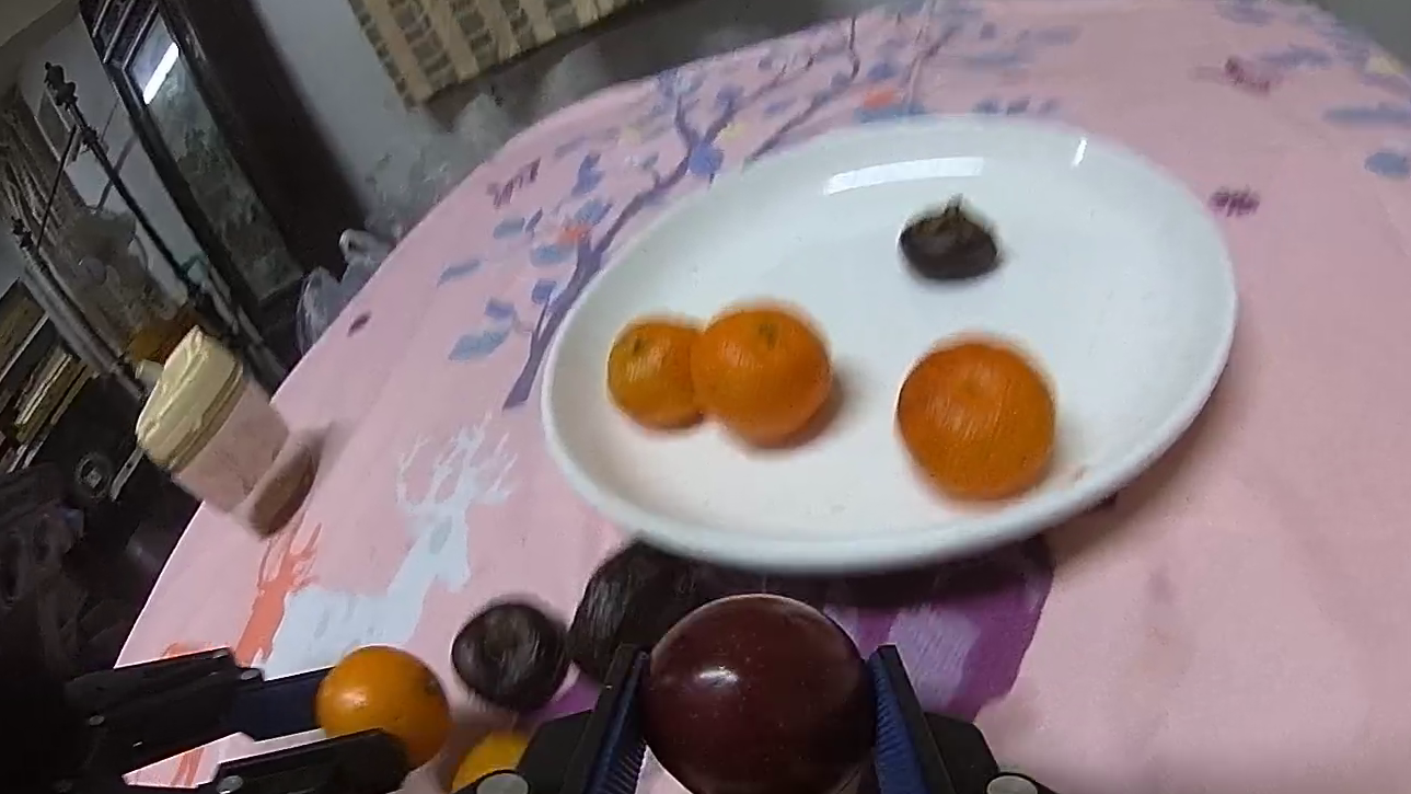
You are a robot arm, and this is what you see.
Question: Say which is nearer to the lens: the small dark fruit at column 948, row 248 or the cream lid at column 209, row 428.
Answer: Should be the small dark fruit.

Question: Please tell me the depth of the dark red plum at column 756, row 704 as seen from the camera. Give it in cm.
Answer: 9.6 centimeters or so.

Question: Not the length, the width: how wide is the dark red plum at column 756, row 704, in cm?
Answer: About 3.8 centimeters.

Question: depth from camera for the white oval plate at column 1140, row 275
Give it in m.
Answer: 0.209 meters, roughly.

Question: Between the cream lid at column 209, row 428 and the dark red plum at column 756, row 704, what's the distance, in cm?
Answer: About 37.2 centimeters apart.

